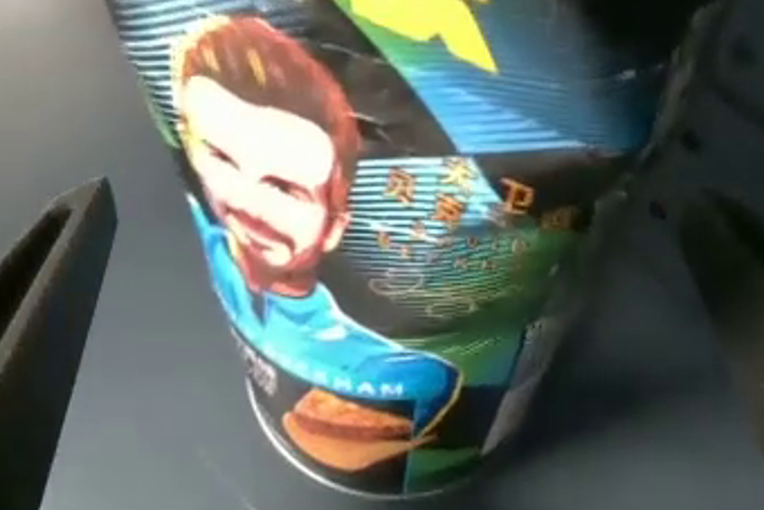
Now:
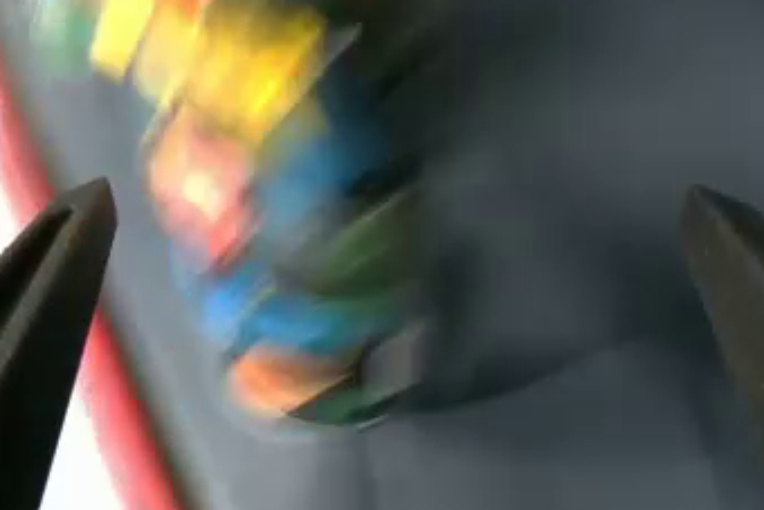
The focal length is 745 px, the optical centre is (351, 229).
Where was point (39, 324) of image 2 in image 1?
on the gripper
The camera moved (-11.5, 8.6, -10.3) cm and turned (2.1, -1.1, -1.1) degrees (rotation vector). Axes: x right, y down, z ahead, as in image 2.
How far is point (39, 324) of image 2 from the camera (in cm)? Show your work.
Match in image 1: it moves with the camera, so can't triangulate
Depth: about 9.0 cm
